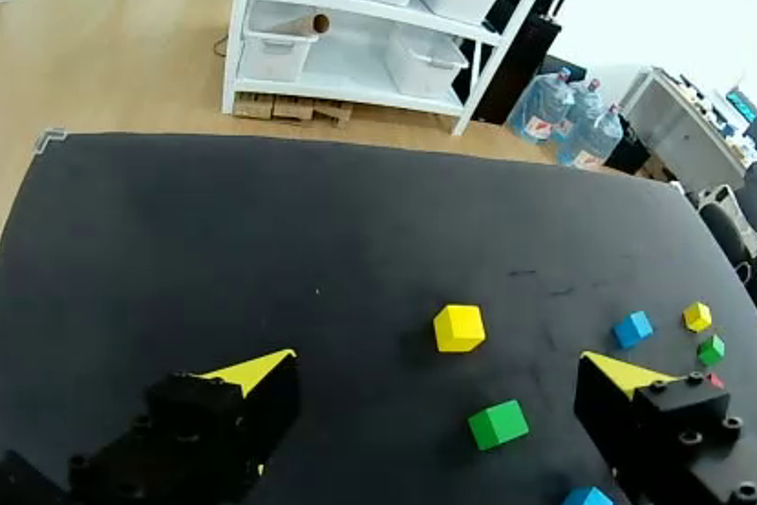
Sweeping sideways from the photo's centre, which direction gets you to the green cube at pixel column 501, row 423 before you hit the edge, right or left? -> right
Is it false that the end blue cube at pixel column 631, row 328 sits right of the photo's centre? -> no
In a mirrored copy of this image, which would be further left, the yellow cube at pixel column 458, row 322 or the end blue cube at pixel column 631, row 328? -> the end blue cube
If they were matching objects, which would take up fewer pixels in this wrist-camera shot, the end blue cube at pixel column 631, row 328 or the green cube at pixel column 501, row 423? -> the end blue cube
